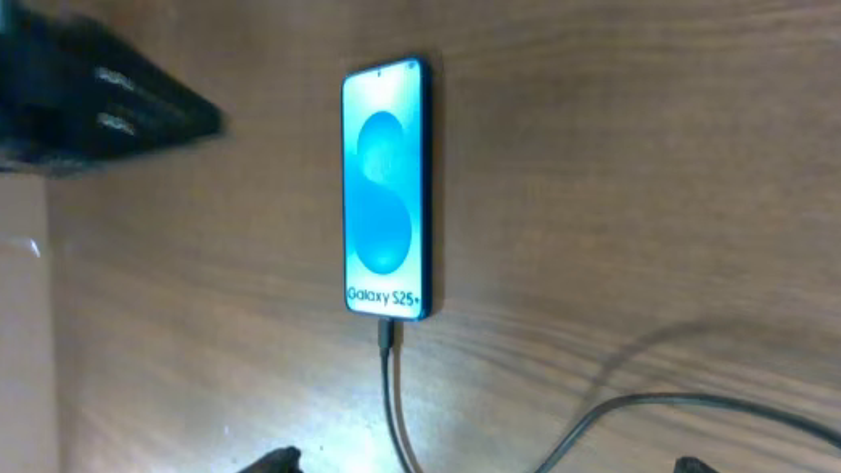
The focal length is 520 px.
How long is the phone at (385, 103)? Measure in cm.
Around 15.9 cm.

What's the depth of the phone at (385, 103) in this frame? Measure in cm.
Around 33.0 cm.

